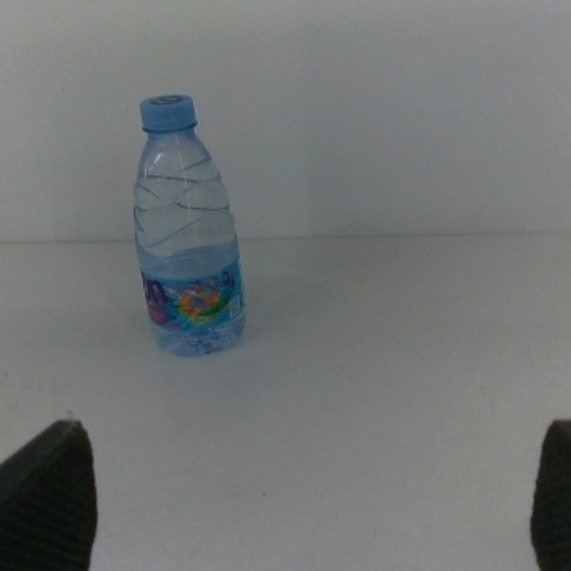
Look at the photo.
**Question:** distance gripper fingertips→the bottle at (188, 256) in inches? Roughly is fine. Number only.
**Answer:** 13

